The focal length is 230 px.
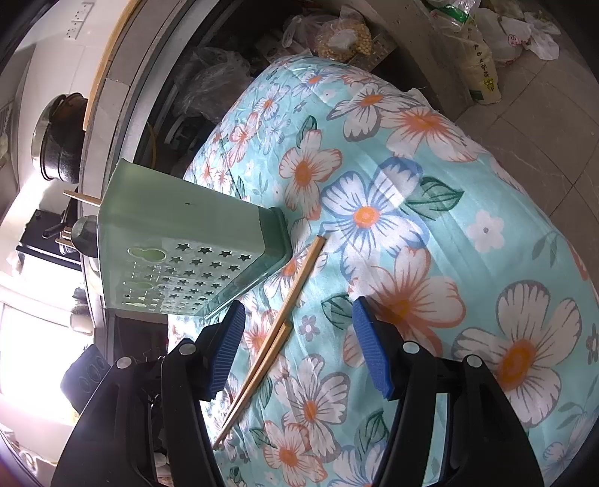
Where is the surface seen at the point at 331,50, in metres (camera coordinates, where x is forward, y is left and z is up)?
(0.358, -0.072, 0.422)

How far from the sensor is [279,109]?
8.92 inches

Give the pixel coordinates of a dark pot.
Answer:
[56, 142]

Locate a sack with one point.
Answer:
(476, 63)

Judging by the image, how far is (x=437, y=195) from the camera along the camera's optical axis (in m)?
0.094

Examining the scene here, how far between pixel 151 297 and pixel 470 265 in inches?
10.10

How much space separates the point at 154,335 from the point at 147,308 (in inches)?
59.86

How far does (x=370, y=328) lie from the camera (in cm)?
9.1

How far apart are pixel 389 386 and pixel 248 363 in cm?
15.8

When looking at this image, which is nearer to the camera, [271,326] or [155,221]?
[155,221]

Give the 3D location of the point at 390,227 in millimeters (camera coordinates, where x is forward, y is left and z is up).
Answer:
(113, -48, 10)

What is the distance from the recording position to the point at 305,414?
0.419ft

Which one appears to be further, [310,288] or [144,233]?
[310,288]

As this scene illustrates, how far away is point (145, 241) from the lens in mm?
124

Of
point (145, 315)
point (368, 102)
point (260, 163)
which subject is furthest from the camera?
point (145, 315)

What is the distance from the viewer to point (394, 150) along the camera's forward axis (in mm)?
117

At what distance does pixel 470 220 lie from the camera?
0.268ft

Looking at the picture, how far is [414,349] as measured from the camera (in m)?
0.072

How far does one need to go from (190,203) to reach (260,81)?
270mm
